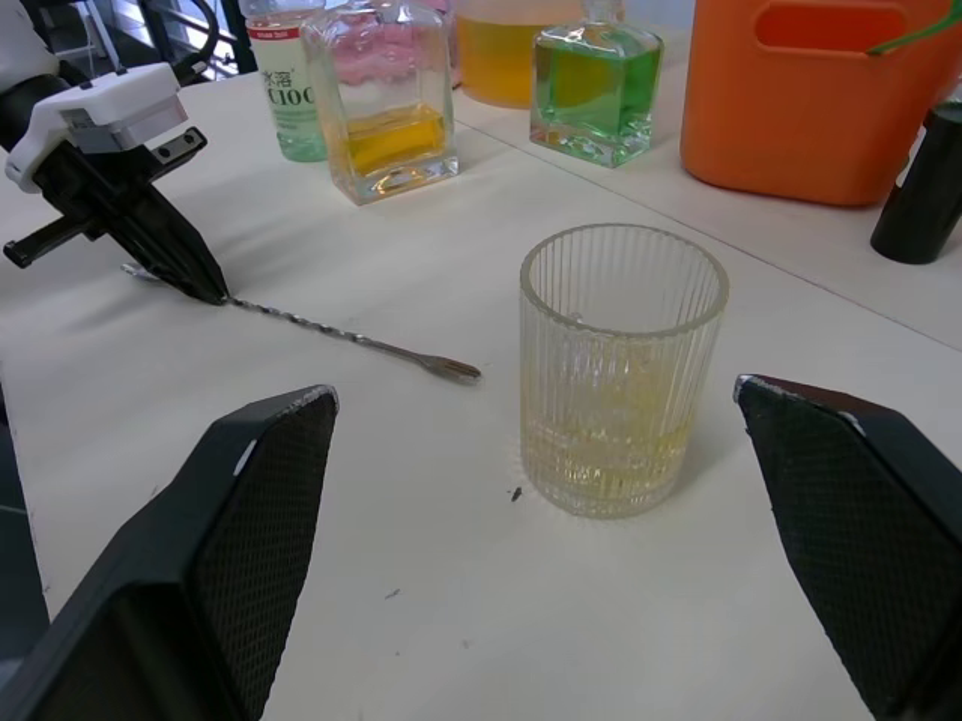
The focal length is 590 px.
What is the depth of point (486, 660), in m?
0.185
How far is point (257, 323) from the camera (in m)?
0.322
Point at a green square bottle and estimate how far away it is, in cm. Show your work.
Location: (598, 63)
Endpoints: (535, 72), (656, 89)
Apparent size = sqrt((656 - 535)^2 + (89 - 72)^2) = 122 px
True size ≈ 9.3 cm
Distance from the camera = focal length * true size / apparent size = 590 * 9.3 / 122 = 45.0 cm
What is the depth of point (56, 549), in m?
0.221
